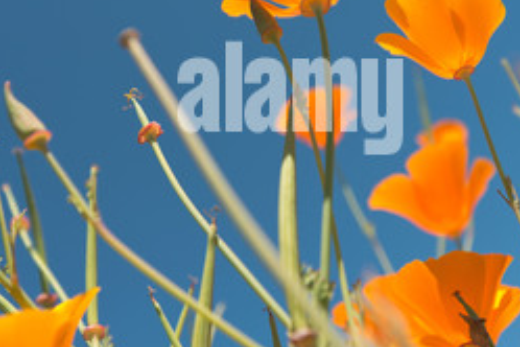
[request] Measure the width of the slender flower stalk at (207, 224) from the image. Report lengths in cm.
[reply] Approximately 0.2 cm.
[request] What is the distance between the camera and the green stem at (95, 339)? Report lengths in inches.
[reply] Approximately 11.6 in.
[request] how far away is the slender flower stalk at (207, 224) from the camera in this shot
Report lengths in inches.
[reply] Approximately 11.6 in.
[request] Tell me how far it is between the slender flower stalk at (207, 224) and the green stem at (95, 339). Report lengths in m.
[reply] Approximately 0.043 m.
